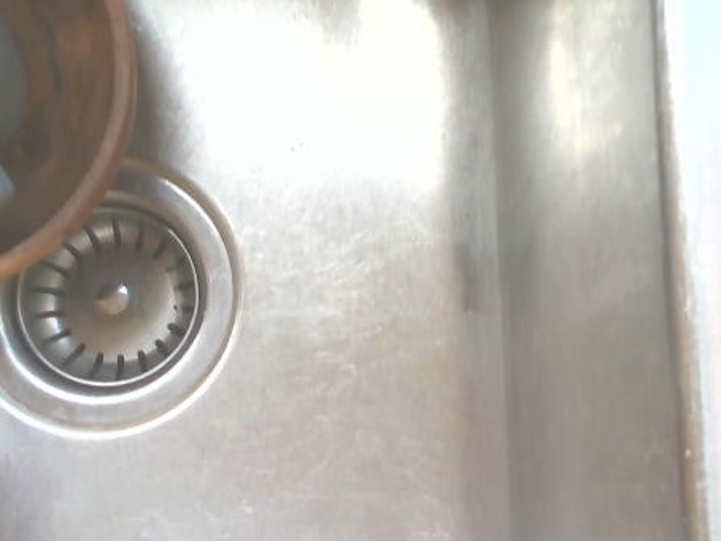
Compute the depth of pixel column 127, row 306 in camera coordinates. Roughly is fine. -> 40 centimetres
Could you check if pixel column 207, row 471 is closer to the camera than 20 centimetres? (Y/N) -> N
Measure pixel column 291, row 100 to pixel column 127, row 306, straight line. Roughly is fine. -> 11 centimetres
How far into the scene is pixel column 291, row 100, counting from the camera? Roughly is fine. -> 40 centimetres
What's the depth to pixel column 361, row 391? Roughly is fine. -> 39 centimetres
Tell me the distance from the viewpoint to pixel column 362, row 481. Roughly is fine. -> 39 centimetres
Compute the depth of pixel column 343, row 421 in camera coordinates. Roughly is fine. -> 39 centimetres
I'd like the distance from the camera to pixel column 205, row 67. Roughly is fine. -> 40 centimetres
